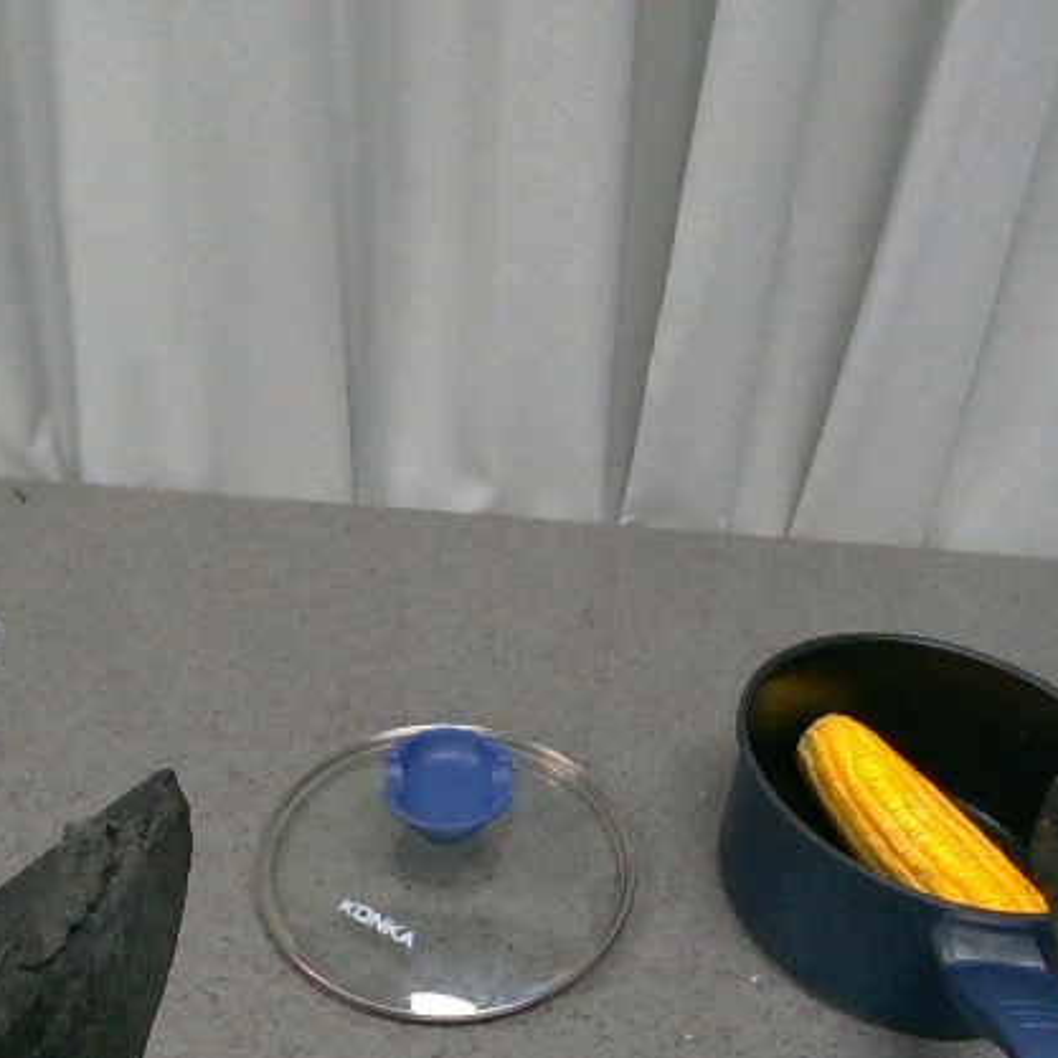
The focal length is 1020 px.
1. Tell me how wide the lid at (x=447, y=876) is. Roughly is fine. Use a full sentence.
The width of the lid at (x=447, y=876) is 0.17 m.
2. the depth at the pot? Roughly is fine. Use a full sentence.
Measured from the camera, the pot is 0.38 m away.
